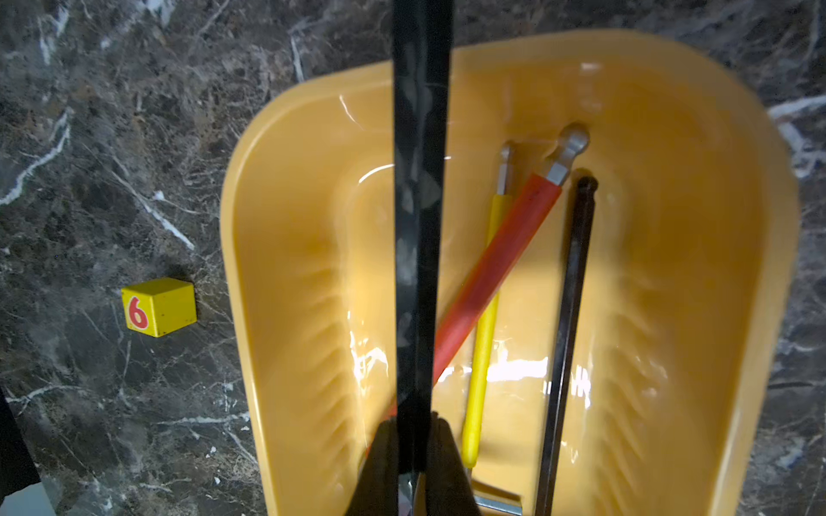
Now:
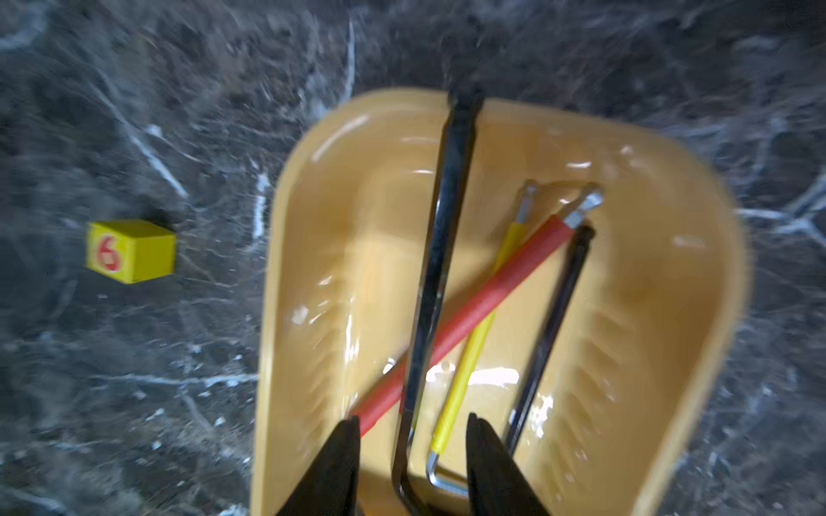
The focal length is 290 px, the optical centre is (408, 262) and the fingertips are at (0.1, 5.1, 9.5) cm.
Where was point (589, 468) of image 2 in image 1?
[649, 471]
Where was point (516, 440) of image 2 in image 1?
[556, 444]
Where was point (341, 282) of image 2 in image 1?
[334, 300]
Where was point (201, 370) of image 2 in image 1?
[238, 406]
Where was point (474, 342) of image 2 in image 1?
[482, 336]
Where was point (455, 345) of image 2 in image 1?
[462, 344]
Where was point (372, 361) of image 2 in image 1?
[384, 376]
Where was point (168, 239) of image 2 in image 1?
[187, 290]
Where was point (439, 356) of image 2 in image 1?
[446, 361]
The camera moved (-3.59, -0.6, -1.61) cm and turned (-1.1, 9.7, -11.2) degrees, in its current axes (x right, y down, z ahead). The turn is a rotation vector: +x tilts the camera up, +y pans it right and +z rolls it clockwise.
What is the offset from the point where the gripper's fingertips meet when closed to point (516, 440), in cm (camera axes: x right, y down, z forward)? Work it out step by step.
Same point in image 1: (556, 444)
Lens distortion: small
With the camera's turn undone = (556, 444) rotated by (1.1, -9.7, 11.2) degrees = (464, 445)
Parallax in x = 464 - 516 = -52 px
Pixels from centre = 464 - 408 = 56 px
Depth = (focal length · move right - pixels from centre · move ahead) / parallax = (290 · (-3.59) - 56 · (-1.61)) / (-52) = (-1041.1 - (-90.16)) / (-52) = -950.94 / (-52) = 18.3 cm
Right of the camera ≈ 6.8 cm
Down from the camera ≈ 10.5 cm
From the fingertips = (right, down, depth) - fingertips = (6.8, 10.5, 18.3) - (0.1, 5.1, 9.5) = (6.7, 5.4, 8.8) cm
If I closed now, would that point be between the fingertips? no
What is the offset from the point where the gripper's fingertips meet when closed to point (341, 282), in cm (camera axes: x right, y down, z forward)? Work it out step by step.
Same point in image 1: (334, 300)
Lens distortion: small
With the camera's turn undone = (334, 300) rotated by (1.1, -9.7, 11.2) degrees = (273, 276)
Parallax in x = 273 - 341 = -68 px
Pixels from centre = 273 - 408 = -135 px
Depth = (focal length · move right - pixels from centre · move ahead) / parallax = (290 · (-3.59) - (-135) · (-1.61)) / (-68) = (-1041.1 - 217.35) / (-68) = -1258.45 / (-68) = 18.5 cm
Right of the camera = (x - centre x) · depth / focal length = (341 - 408) · 18.5 / 290 = -4.3 cm
Down from the camera = (y - centre y) · depth / focal length = (282 - 262) · 18.5 / 290 = 1.3 cm
From the fingertips = (right, down, depth) - fingertips = (-4.3, 1.3, 18.5) - (0.1, 5.1, 9.5) = (-4.4, -3.8, 9.0) cm
If I closed now, would that point be between the fingertips? no
